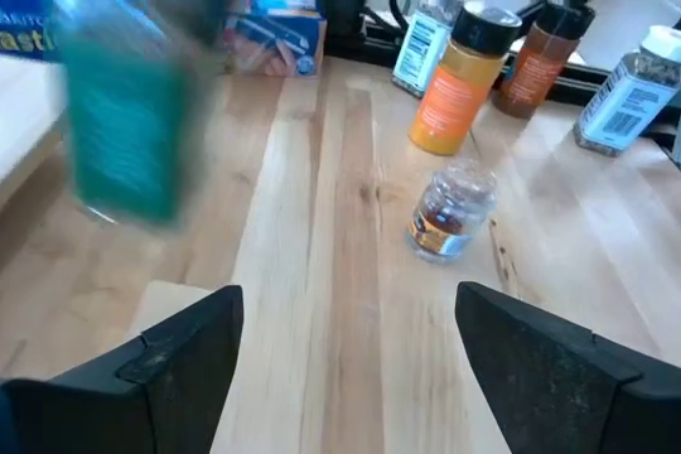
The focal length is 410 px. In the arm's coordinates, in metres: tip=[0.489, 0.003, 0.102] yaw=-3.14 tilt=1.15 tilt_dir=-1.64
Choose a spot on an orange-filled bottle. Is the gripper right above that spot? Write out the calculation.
Orange-filled bottle: at (486, 27)
Where the gripper would land: (295, 440)
Error right in the image ≈ 0.114 m
Error up in the image ≈ 0.239 m
Image right, in the arm's axes = (cos(yaw), sin(yaw)) = (cos(-3.14), sin(-3.14)) = (-1.000, -0.002)
Image up, in the arm's axes = (-sin(yaw), cos(yaw)) = (0.002, -1.000)
Move = error right × image right + error up × image up = 0.114 × (-1.000, -0.002) + 0.239 × (0.002, -1.000) = (-0.114, -0.239) m
Goal = tip + move = (0.489, 0.003) + (-0.114, -0.239) = (0.375, -0.236) m
Length of the move = √((-0.114)² + (-0.239)²) = 0.265 m
Lined up (within 0.02 m)? 0.265 ≥ 0.02, so no
